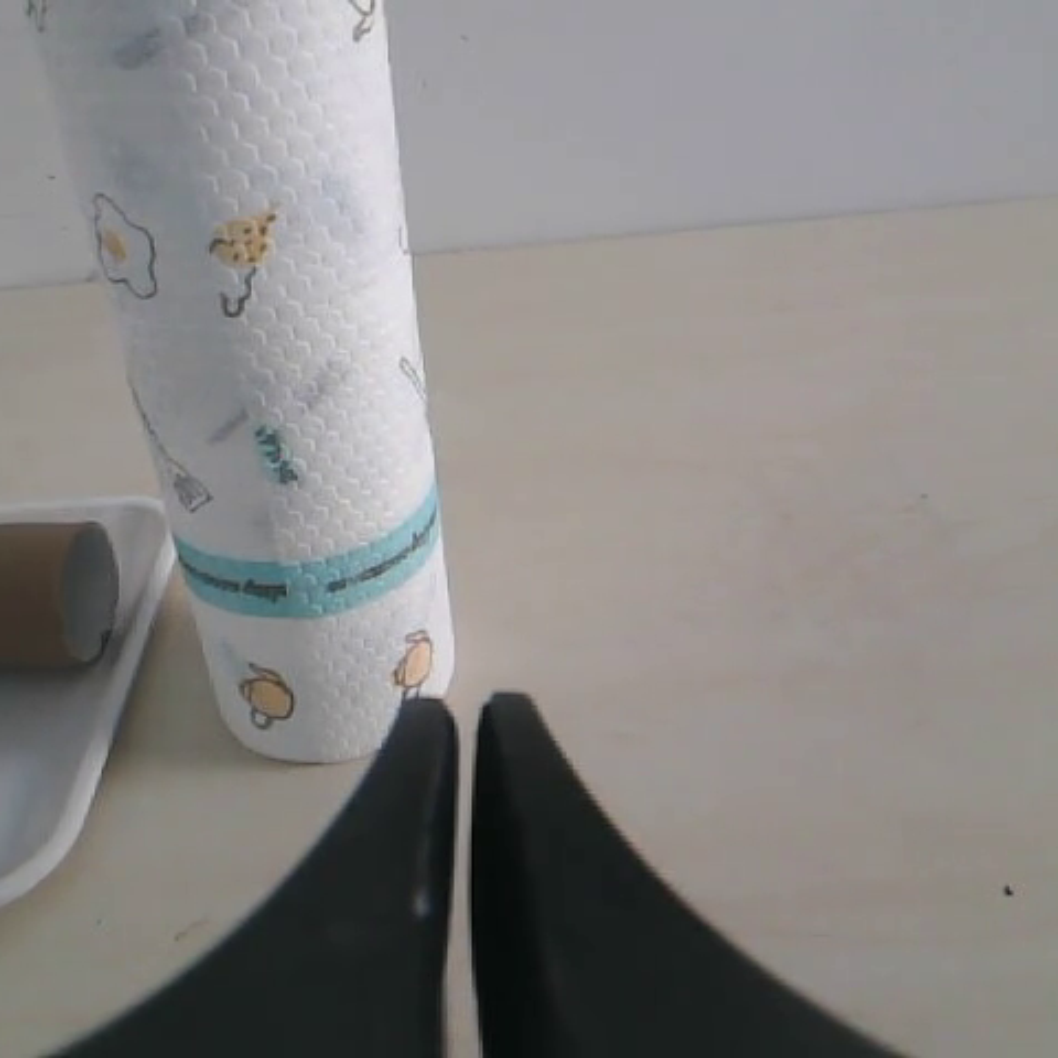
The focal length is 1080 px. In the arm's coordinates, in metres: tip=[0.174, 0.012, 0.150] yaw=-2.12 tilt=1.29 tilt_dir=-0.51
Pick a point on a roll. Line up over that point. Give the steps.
Roll: at (283, 441)
Spot straight below the gripper: below the picture
Error right in the picture ≈ -0.055 m
Error up in the picture ≈ 0.154 m
Picture right, in the arm's axes = (cos(yaw), sin(yaw)) = (cos(-2.12), sin(-2.12)) = (-0.522, -0.853)
Picture up, in the arm's axes = (-sin(yaw), cos(yaw)) = (0.853, -0.522)
Move = error right × picture right + error up × picture up = -0.055 × (-0.522, -0.853) + 0.154 × (0.853, -0.522) = (0.160, -0.033) m
Target = tip + move = (0.174, 0.012) + (0.160, -0.033) = (0.334, -0.021) m
Distance to move = √(0.160² + (-0.033)²) = 0.163 m
Already lined up (within 0.02 m)? 0.163 ≥ 0.02, so no
